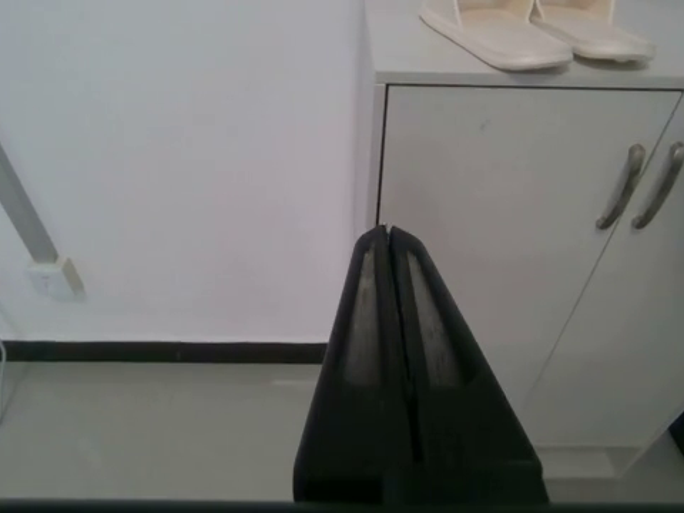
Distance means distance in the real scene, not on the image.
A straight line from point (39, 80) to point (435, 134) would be 47.9cm long.
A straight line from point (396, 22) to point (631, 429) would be 61.3cm long.
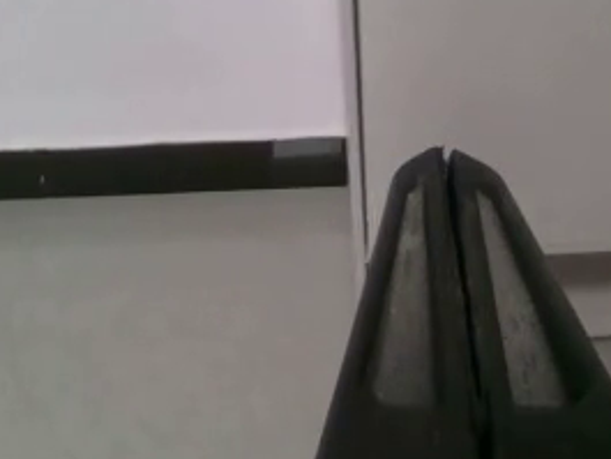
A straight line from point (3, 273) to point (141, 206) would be 13.7cm long.
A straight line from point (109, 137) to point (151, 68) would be 8.7cm long.
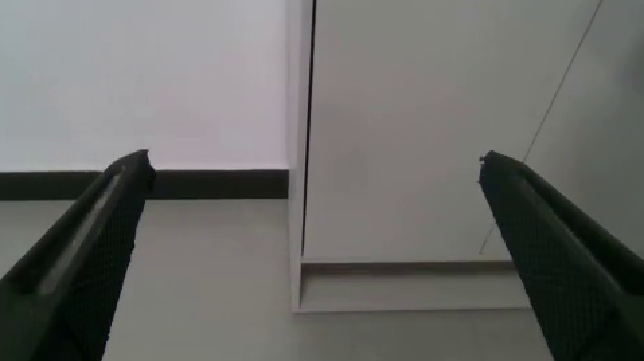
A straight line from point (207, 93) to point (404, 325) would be 40.2cm long.
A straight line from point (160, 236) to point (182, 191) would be 8.1cm long.
